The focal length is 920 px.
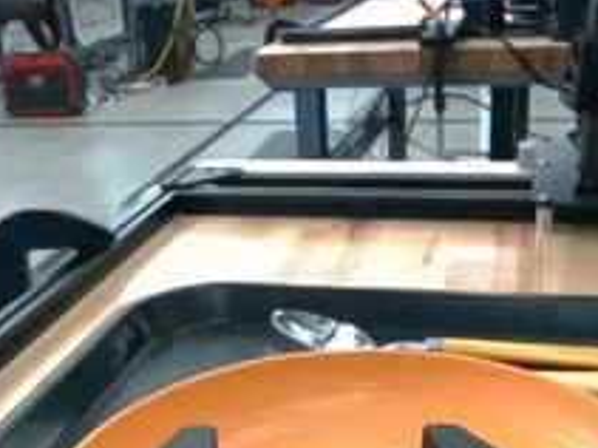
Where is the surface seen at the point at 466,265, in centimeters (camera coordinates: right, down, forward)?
(11.9, 3.0, 66.7)

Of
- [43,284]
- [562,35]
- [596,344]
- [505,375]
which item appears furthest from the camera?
[43,284]

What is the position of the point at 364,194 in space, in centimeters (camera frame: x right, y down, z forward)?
(5.4, -2.4, 79.1)

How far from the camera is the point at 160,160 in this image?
449.6 centimetres

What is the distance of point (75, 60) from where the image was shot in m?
5.861

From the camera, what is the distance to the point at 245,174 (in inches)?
34.49

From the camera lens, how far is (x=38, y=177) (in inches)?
170.57

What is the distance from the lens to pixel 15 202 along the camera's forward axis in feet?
13.066

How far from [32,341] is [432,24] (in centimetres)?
137.2

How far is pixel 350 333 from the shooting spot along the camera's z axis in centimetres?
53.1

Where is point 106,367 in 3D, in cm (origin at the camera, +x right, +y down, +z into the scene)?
(-11.0, 8.2, 51.4)

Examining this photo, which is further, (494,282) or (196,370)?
(494,282)

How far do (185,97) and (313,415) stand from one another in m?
5.605

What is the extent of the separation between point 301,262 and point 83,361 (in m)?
0.229

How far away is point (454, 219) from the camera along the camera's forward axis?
0.760m

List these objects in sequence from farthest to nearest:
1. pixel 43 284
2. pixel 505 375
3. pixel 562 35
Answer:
pixel 43 284 → pixel 562 35 → pixel 505 375

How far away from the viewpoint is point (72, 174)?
4351 millimetres

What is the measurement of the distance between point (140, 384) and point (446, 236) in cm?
30.6

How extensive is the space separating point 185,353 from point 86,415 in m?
0.085

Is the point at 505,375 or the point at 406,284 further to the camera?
the point at 406,284

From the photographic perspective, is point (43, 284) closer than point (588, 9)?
No

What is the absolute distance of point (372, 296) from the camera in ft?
1.846

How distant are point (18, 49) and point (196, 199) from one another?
19.182 feet
